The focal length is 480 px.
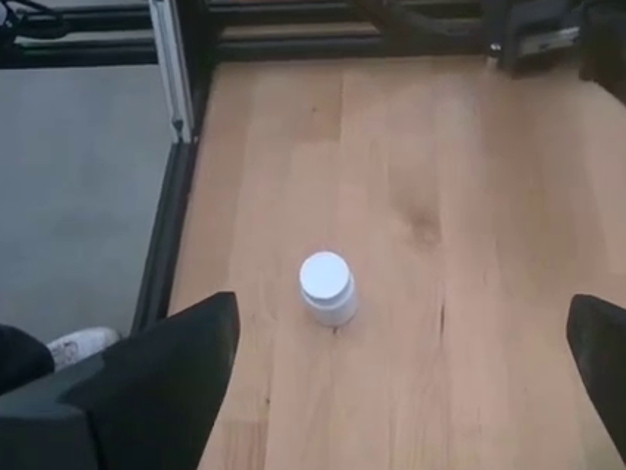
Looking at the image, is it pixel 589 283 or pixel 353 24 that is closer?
pixel 589 283

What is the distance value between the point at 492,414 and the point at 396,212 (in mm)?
188

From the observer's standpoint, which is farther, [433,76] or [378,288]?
[433,76]

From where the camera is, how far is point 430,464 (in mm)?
342

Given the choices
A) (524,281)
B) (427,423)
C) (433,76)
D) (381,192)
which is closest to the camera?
(427,423)

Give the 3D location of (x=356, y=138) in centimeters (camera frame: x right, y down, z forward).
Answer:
(4.5, -9.6, 47.4)

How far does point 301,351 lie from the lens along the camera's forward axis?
1.291 ft

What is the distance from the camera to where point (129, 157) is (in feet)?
2.049

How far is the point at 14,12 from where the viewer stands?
22.49 inches

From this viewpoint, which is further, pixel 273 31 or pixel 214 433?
pixel 273 31

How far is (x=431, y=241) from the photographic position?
0.416 metres

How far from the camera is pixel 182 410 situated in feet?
0.263

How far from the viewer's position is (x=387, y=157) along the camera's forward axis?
46.0 cm

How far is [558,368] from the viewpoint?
0.355m

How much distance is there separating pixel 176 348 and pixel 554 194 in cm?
42.1

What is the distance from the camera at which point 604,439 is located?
0.329 meters

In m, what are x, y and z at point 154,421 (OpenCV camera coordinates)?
(-0.023, 0.027, 0.071)

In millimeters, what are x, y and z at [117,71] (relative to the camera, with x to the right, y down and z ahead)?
(-247, -208, 636)

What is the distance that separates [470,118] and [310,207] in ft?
0.599

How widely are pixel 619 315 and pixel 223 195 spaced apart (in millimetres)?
414

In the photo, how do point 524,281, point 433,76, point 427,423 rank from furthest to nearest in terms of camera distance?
point 433,76 > point 524,281 > point 427,423

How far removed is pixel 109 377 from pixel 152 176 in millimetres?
533
